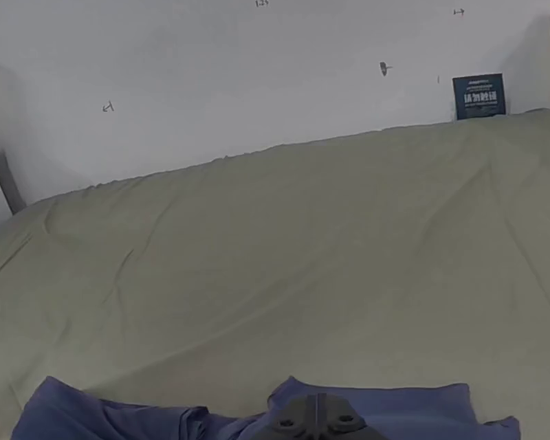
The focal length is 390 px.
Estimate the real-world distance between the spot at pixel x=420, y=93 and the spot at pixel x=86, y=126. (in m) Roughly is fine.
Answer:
1.22
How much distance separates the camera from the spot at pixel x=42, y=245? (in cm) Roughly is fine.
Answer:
89
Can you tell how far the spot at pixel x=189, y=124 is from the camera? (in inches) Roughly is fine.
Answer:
52
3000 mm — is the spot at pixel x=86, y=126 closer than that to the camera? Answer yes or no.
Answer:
yes
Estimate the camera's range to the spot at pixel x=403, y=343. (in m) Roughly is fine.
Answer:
0.36
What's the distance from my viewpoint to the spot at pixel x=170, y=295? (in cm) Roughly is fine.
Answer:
55
